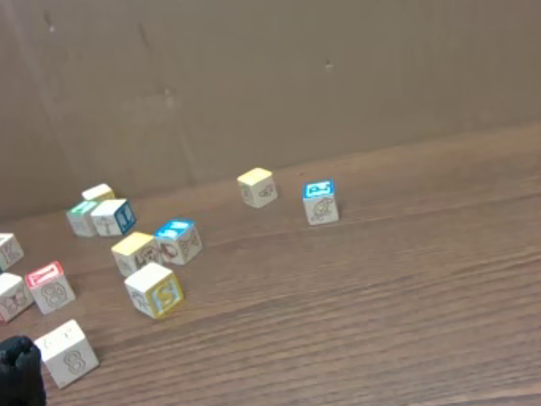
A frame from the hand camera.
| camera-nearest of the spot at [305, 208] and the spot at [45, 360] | the spot at [45, 360] |
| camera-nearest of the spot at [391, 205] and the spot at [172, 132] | the spot at [391, 205] |
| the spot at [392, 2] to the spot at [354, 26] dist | 0.047 m |
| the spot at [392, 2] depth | 0.532 m |
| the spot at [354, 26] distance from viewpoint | 0.547 m |
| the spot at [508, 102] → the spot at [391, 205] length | 0.218 m |
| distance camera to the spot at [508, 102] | 0.574 m |
